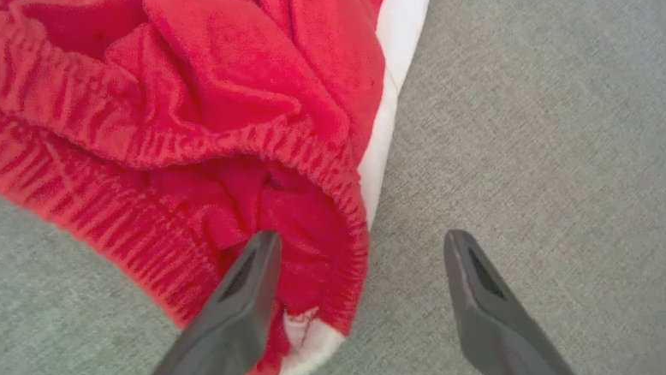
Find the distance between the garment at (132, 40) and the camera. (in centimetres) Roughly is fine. 14 cm
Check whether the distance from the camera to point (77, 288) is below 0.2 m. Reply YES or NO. YES
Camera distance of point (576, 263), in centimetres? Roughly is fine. 15 cm
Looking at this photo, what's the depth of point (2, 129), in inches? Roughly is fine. 5 in
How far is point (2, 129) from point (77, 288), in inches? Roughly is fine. 2 in
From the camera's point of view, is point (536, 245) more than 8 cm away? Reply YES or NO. YES
